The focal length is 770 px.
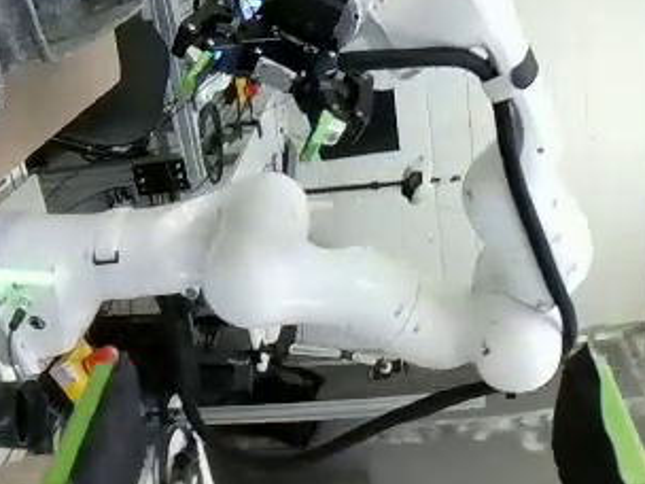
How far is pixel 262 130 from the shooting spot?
2657 mm

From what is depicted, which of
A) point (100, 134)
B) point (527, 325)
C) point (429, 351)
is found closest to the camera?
point (527, 325)

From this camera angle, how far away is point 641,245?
4006mm

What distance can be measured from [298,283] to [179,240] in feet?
0.540

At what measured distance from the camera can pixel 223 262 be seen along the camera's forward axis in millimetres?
826

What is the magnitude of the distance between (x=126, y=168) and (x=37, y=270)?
1191 mm

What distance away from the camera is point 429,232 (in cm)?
399.3

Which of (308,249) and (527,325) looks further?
(308,249)

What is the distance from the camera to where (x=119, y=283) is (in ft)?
2.987

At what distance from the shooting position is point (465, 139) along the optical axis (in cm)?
373.2

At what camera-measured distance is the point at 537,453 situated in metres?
3.694

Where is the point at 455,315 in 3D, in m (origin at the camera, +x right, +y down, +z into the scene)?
(0.145, 0.081, 0.831)

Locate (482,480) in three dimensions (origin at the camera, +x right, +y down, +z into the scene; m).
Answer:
(0.780, 1.175, 3.599)

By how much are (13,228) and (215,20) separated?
1.723 feet

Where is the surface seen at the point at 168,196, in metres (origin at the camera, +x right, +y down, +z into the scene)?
(-0.414, -0.120, 2.044)

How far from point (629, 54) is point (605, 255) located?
112.8cm

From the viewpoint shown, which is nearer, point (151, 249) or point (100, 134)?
point (151, 249)

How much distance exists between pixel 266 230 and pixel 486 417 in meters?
3.336

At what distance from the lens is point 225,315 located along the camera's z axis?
2.728ft

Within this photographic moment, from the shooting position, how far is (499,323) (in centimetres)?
79.2

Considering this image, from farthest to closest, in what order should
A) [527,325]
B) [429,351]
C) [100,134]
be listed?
[100,134] → [429,351] → [527,325]

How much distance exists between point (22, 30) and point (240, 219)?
336 mm
